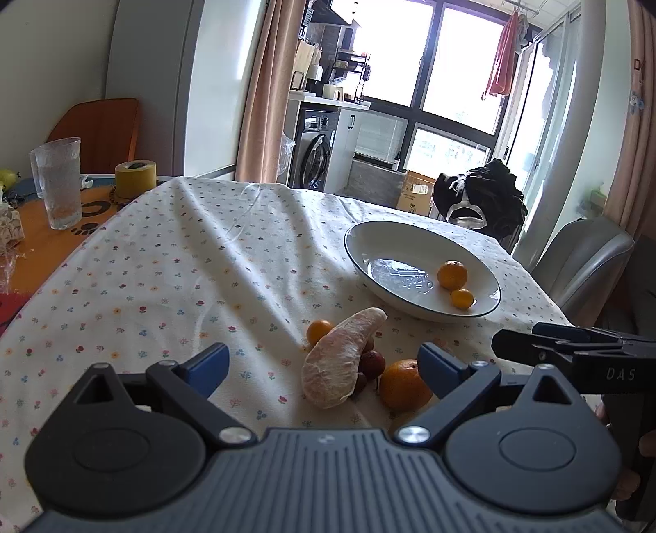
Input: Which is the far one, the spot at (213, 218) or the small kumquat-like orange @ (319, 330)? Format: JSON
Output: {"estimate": "spot at (213, 218)"}
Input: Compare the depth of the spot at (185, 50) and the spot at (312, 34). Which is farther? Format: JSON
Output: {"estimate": "spot at (312, 34)"}
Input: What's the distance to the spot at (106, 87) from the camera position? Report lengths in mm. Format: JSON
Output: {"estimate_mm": 841}
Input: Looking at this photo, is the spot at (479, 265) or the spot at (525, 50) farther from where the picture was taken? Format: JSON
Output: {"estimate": "spot at (525, 50)"}
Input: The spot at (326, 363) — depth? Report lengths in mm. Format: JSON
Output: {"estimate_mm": 207}
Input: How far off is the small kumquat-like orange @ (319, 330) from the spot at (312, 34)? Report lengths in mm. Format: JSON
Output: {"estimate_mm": 2997}
